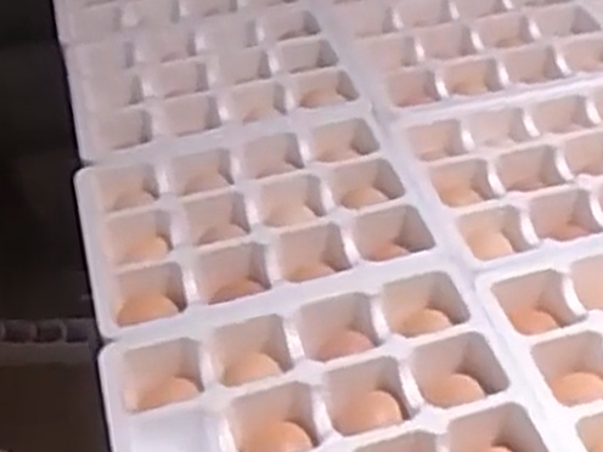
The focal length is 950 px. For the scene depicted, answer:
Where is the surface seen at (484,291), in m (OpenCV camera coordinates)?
(0.124, 0.044, 0.644)

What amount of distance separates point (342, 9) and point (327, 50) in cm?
8.8

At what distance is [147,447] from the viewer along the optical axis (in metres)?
0.577

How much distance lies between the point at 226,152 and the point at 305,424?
25.7cm

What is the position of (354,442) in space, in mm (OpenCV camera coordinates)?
(31, 124, 555)

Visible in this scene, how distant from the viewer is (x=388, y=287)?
64.9 cm

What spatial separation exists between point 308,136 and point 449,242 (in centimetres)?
17.7

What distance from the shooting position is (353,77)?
0.845 m

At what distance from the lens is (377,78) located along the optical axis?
0.844 meters

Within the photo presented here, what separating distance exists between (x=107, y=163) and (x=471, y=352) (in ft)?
1.101

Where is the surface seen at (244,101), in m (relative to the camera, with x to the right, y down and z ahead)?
(-0.049, -0.108, 0.827)

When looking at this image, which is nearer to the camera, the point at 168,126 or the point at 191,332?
the point at 191,332

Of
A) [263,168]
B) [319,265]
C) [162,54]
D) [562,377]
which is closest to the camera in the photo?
[562,377]

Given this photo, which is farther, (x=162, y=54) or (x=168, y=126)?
(x=162, y=54)

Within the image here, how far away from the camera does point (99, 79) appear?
870 millimetres

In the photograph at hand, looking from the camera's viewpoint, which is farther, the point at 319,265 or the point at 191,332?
the point at 319,265

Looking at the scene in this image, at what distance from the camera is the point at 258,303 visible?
638mm

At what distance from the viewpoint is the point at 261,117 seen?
2.628 ft

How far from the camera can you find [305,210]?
29.19 inches

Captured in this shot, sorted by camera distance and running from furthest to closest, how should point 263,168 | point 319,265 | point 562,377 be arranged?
point 263,168 → point 319,265 → point 562,377

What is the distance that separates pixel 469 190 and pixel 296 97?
0.183 metres

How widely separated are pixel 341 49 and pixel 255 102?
10.9 centimetres

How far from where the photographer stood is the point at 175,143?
2.581 feet
